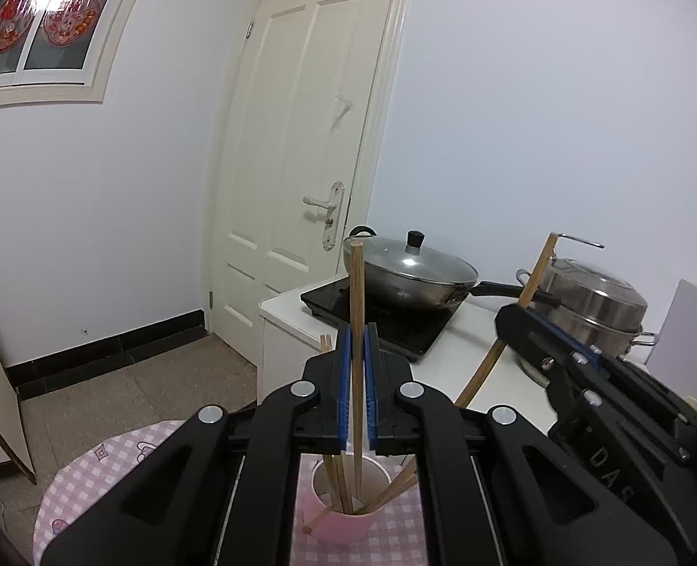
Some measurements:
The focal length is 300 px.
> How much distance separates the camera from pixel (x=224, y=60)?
Maybe 114.2 cm.
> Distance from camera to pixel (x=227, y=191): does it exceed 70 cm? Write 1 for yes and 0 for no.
1
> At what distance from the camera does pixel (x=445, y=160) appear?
About 79.2 cm.
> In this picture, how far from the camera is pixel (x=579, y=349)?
I'd estimate 8.9 cm.
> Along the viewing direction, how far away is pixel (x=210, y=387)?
Pixel (x=210, y=387) sits about 128.4 cm away.
